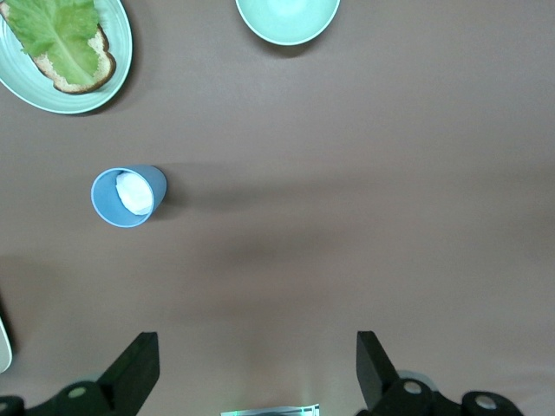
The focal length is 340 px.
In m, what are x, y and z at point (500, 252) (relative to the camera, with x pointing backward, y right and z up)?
(-0.588, 0.389, -0.072)

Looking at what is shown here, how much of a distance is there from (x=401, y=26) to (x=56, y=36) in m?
0.47

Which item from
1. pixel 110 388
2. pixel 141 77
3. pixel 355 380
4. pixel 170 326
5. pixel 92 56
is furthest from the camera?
pixel 355 380

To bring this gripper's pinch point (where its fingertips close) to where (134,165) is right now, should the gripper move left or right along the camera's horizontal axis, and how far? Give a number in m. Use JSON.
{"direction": "left", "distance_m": 0.195}

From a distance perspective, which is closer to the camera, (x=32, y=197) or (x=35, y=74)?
(x=35, y=74)

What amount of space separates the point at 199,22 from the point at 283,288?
434 millimetres

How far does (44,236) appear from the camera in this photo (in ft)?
1.78

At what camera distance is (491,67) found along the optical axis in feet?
1.65

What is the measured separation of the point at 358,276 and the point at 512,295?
11.68 inches

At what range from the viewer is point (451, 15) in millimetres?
480

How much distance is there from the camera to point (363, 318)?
2.009 ft

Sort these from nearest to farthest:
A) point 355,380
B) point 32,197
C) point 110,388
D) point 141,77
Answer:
1. point 110,388
2. point 141,77
3. point 32,197
4. point 355,380

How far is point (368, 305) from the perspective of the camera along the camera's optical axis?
23.83 inches

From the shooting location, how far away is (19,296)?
0.57 metres

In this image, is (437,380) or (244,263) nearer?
(244,263)

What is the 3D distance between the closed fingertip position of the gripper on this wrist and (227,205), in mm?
392

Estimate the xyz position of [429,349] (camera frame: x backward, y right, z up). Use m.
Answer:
(-0.638, 0.286, -0.264)

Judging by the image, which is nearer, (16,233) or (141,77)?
(141,77)

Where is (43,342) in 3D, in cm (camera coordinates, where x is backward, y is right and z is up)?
(-59.7, -42.4, -23.5)

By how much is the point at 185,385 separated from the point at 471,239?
588 millimetres

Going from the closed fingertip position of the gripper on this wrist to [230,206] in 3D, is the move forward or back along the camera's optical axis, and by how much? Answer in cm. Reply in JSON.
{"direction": "forward", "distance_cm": 37.9}

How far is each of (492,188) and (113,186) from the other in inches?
23.39

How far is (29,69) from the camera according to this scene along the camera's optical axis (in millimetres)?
467

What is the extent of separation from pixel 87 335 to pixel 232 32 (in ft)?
1.86

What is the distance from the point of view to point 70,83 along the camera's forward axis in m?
0.45

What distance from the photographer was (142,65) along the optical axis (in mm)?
480

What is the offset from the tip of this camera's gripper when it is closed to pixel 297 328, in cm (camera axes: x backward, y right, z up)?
(-44.7, 4.1, -15.0)
